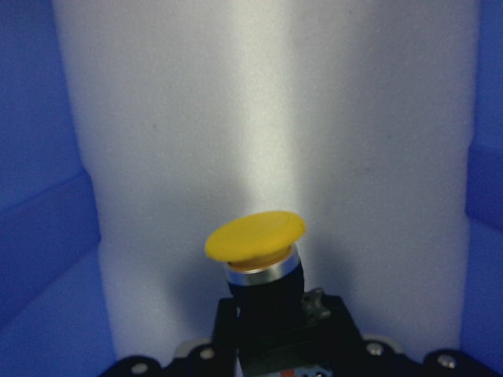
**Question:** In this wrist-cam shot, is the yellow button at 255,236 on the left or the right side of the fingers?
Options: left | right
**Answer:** left

